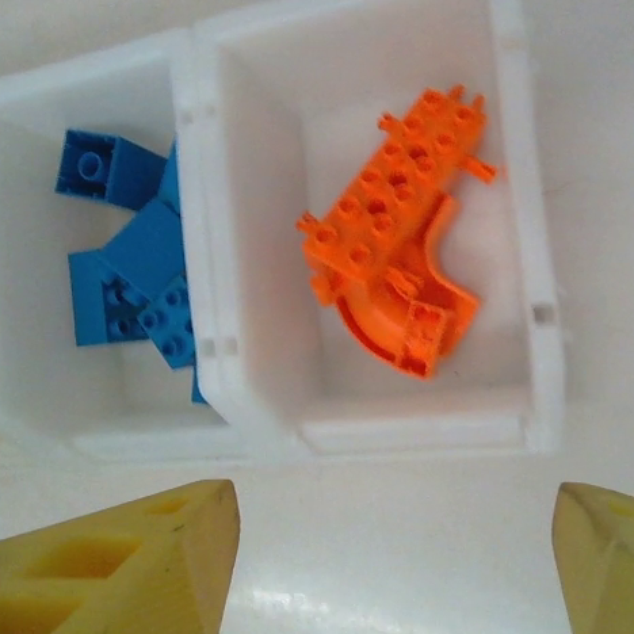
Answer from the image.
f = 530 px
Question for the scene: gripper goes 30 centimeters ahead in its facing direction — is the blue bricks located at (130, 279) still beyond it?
no
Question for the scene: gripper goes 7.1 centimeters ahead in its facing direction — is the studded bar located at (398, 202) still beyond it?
yes
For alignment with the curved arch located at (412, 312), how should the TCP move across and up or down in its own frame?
right: 0.7 centimeters, down: 2.8 centimeters
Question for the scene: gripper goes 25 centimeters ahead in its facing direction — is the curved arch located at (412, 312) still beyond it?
no
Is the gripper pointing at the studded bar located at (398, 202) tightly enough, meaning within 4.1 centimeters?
yes
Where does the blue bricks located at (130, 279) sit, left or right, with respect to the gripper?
left
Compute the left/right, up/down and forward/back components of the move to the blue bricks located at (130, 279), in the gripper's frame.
left: 12.1 centimeters, down: 2.1 centimeters, forward: 15.4 centimeters
